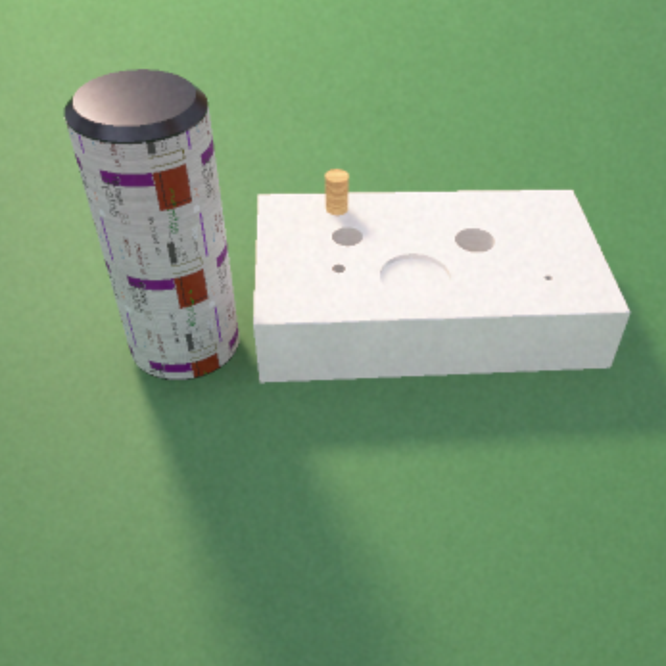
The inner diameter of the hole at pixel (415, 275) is 3 centimetres.
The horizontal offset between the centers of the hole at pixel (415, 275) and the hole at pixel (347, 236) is 5 centimetres.
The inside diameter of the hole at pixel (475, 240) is 2 centimetres.
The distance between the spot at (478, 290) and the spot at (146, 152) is 16 centimetres.
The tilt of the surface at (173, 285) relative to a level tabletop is 90 deg.
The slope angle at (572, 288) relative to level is 0 deg.
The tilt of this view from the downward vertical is 46 deg.
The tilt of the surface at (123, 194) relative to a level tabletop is 90 deg.
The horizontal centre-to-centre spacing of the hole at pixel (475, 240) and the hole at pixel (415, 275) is 4 centimetres.
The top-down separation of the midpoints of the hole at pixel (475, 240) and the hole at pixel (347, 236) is 7 centimetres.
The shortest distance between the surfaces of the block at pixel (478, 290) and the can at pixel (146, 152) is 1 centimetre.
